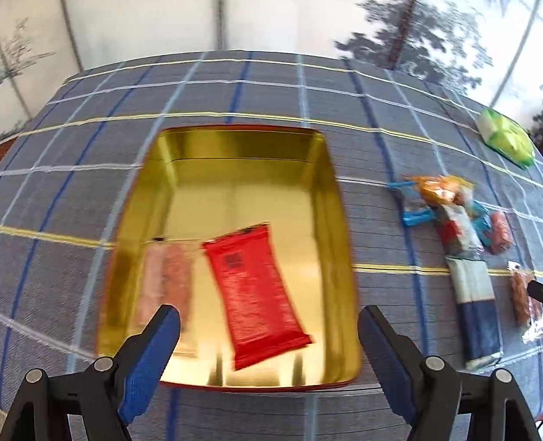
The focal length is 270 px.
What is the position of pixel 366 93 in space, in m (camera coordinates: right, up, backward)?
(0.173, 0.235, -0.432)

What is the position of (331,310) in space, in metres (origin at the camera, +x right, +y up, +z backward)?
(0.050, -0.075, -0.211)

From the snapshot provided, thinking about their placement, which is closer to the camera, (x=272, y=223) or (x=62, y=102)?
(x=272, y=223)

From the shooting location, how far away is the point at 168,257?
0.21 m

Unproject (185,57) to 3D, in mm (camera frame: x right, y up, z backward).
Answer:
(-186, 361, -493)

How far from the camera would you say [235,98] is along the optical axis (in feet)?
1.27

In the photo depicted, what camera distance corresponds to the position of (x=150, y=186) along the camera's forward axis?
0.803 ft

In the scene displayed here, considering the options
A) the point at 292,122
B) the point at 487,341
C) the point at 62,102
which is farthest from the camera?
the point at 62,102

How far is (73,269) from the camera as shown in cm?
21.4

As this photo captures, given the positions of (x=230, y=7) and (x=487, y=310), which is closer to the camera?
(x=487, y=310)

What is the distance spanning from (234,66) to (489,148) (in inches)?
21.17

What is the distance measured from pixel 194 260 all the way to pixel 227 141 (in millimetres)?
133

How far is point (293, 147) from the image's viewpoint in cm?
28.9

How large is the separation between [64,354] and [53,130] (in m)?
0.40

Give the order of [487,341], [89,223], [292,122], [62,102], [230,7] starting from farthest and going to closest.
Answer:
[230,7] → [62,102] → [292,122] → [89,223] → [487,341]

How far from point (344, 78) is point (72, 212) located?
0.51 metres

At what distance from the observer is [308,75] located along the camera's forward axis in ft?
1.49

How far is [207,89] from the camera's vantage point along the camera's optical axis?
402 mm

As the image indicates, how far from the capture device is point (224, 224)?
25.3cm

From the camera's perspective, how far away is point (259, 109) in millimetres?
370

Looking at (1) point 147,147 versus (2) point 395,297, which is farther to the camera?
(1) point 147,147

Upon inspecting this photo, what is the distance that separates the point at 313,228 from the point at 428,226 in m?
0.14

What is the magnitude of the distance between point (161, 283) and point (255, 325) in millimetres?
81
